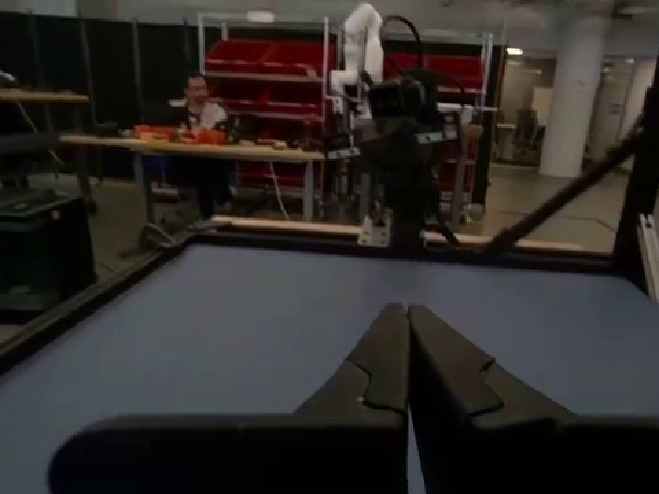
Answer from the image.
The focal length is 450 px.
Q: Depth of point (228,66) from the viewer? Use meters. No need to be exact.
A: It's 3.99 meters away.
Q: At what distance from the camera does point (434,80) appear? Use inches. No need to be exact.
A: Maybe 23 inches.
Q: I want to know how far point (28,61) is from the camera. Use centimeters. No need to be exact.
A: Maybe 466 centimeters.
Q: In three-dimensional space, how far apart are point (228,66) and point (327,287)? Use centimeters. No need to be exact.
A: I'd say 385 centimeters.
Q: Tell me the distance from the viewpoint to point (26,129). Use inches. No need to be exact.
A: It's roughly 141 inches from the lens.
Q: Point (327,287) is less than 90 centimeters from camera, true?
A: Yes
